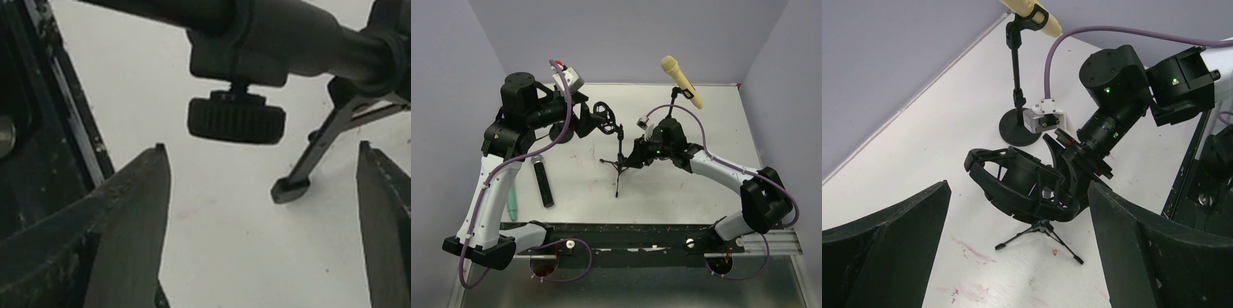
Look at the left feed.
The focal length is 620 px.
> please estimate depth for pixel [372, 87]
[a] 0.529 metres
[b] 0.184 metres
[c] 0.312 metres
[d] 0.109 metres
b
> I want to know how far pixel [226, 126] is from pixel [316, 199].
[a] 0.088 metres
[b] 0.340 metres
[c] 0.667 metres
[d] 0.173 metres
d
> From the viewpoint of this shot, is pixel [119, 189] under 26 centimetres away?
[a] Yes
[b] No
a
